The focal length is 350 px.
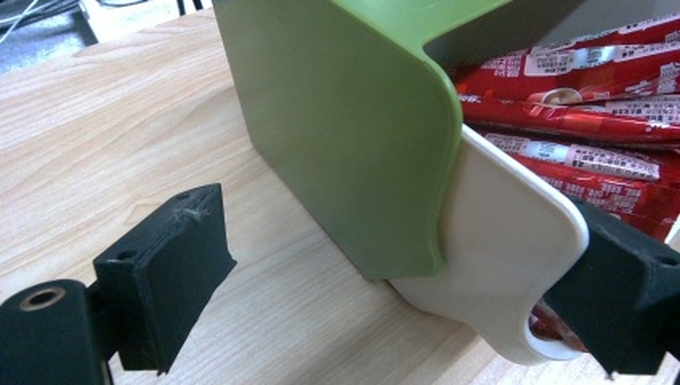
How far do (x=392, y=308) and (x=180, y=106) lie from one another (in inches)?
8.01

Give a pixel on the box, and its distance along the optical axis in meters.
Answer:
(496,265), 0.083 meters

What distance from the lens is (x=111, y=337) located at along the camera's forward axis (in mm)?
64

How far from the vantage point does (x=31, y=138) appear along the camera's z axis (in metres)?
0.232

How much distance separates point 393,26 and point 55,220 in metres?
0.217

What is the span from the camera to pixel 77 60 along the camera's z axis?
0.284 metres

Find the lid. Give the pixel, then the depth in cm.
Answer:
(345, 137), 11.7 cm

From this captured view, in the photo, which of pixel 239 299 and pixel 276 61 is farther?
pixel 239 299

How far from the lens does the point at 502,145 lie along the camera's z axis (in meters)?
0.111

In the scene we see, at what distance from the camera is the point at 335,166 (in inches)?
5.31

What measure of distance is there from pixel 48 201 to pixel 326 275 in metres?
0.171

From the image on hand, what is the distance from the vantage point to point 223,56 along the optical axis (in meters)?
0.290

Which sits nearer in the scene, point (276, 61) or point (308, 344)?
point (276, 61)

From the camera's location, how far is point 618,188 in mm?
91

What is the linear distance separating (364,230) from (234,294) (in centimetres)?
7.8

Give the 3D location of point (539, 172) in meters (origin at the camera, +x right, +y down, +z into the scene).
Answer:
(0.059, -0.006, 0.101)

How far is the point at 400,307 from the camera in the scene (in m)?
0.170

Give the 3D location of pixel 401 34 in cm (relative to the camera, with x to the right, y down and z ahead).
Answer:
(1.4, -3.5, 7.6)

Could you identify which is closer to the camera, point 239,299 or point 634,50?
point 634,50
